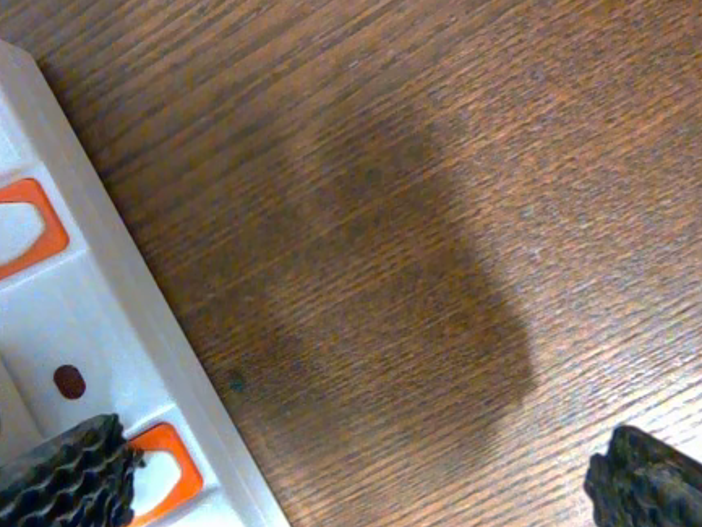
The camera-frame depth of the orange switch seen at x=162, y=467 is 10.2 cm.
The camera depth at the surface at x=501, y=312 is 11.3 cm.
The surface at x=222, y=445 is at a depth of 11.0 cm.
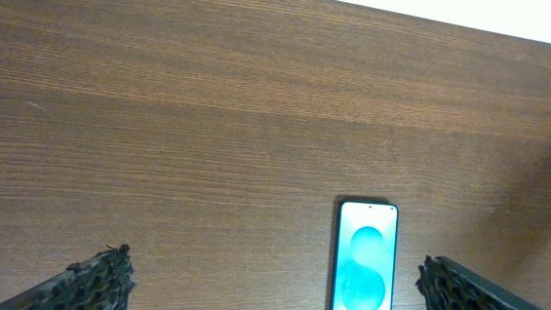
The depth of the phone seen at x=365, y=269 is 36.2 cm.
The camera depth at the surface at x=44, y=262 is 30.2 cm.
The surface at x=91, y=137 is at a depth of 31.9 cm.
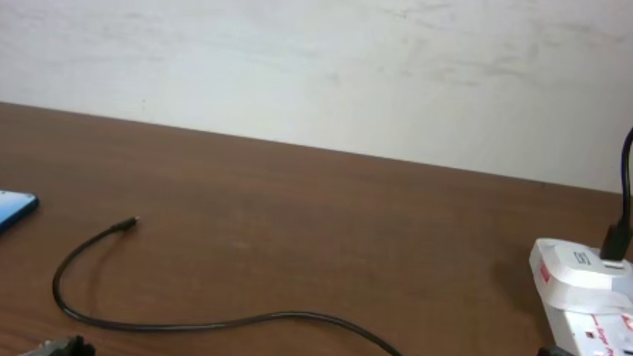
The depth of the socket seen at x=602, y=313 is 33.5 cm.
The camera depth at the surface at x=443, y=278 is 40.4 cm.
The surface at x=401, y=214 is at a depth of 49.9 cm.
